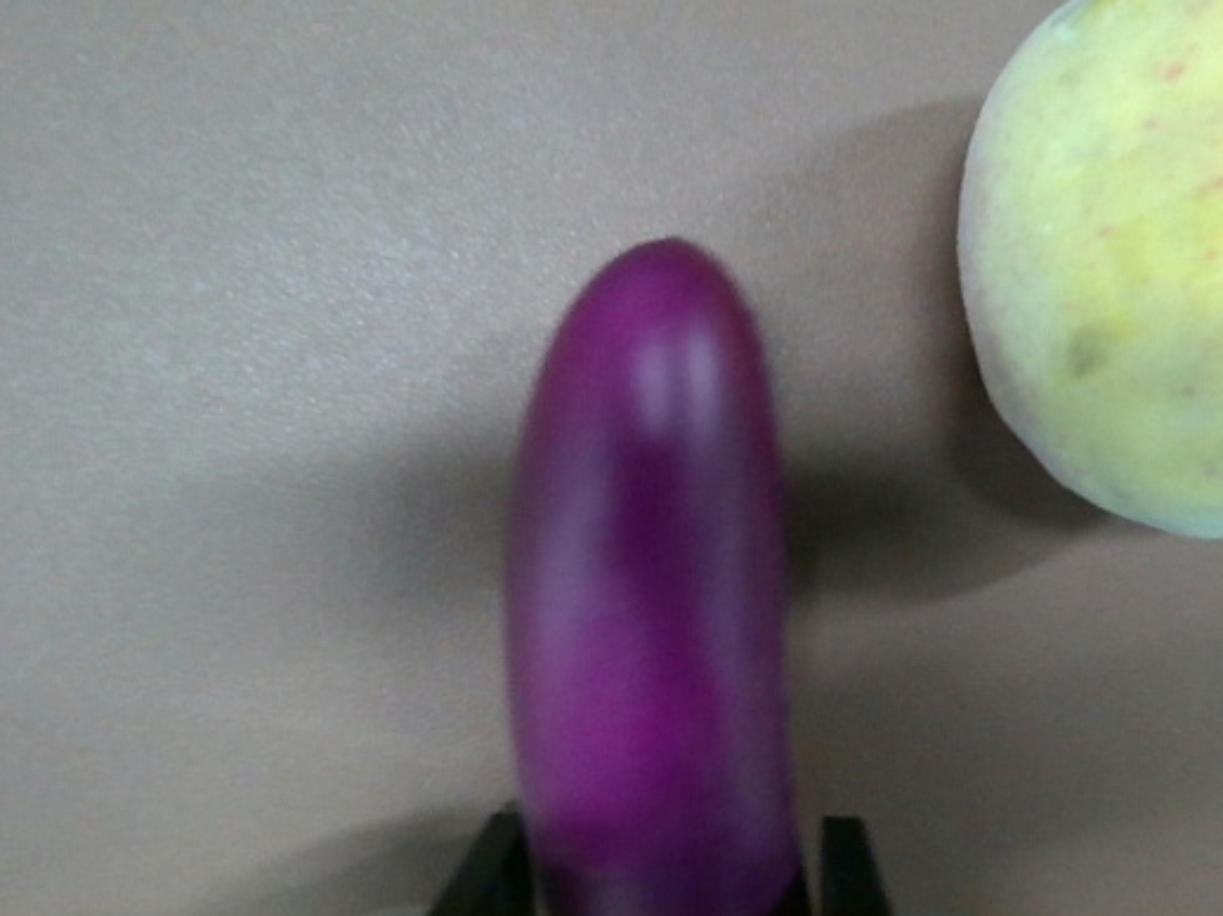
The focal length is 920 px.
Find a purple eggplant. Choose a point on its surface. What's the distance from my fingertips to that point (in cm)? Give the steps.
Where the fingertips would meet: at (674, 863), depth ≈ 16.4 cm
Purple eggplant: at (648, 707), depth ≈ 11.8 cm
Forward = object depth - fingertip depth = 11.8 - 16.4 = -4.6 cm
Right of the fingertips ≈ -0.1 cm
Down from the fingertips ≈ -3.8 cm
Distance = √(forward² + right² + down²) = √((-4.6)² + (-0.1)² + (-3.8)²) = 6.0 cm
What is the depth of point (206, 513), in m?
0.139
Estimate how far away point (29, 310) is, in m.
0.132
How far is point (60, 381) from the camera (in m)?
0.134
